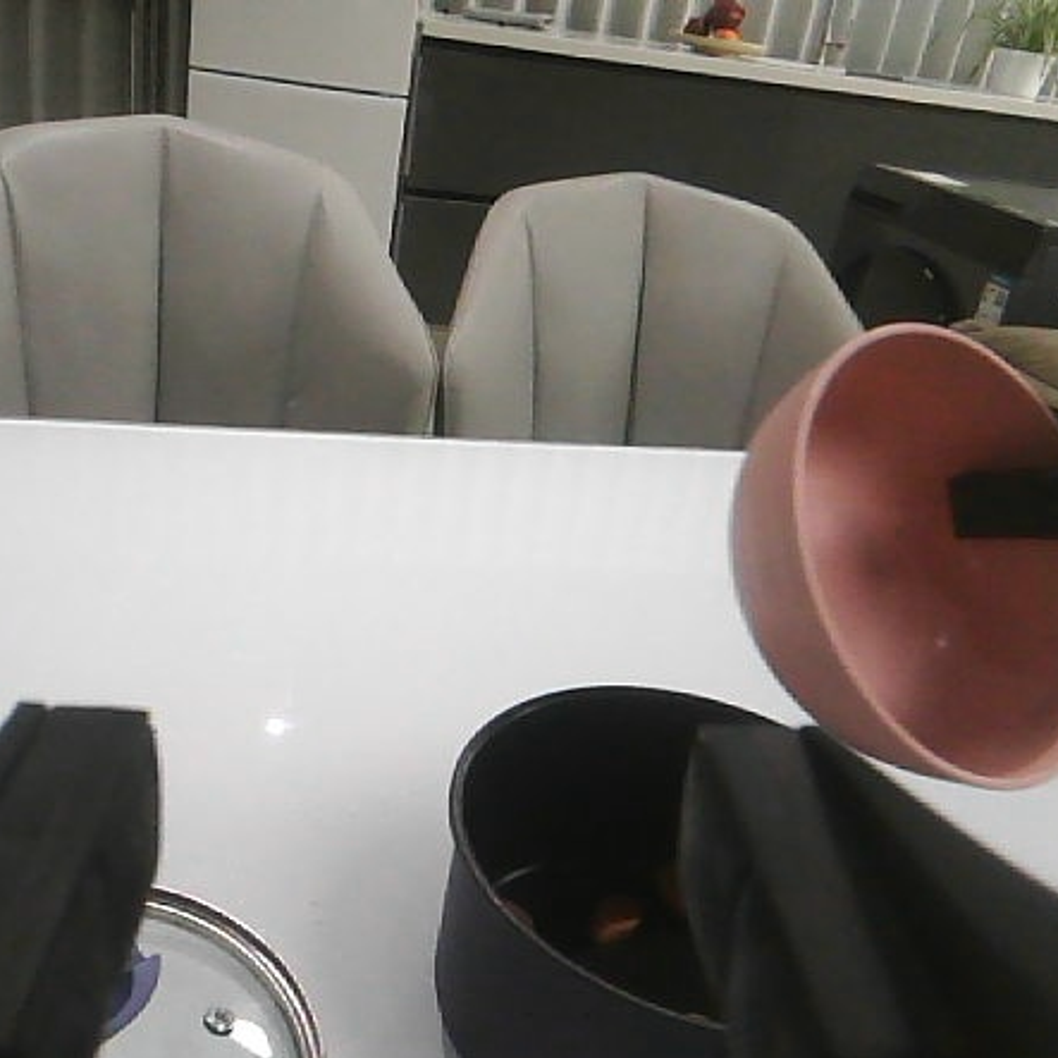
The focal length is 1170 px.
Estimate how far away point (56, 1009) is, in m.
0.078
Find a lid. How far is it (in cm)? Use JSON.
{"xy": [211, 1028], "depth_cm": 40.7}
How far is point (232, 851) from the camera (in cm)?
48.7
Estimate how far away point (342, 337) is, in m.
1.114
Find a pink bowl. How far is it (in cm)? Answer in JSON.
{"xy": [949, 655], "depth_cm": 37.6}
